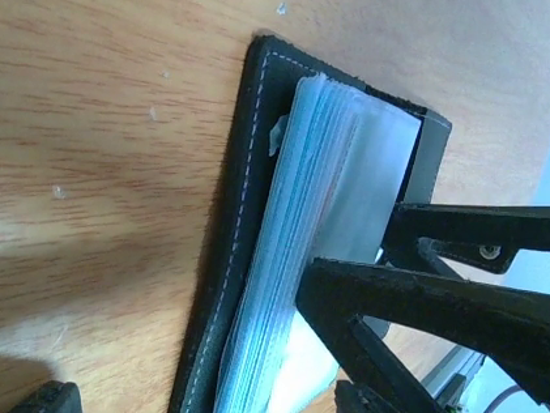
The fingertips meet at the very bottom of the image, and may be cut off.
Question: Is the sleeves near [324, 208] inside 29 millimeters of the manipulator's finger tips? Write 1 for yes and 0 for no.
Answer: 0

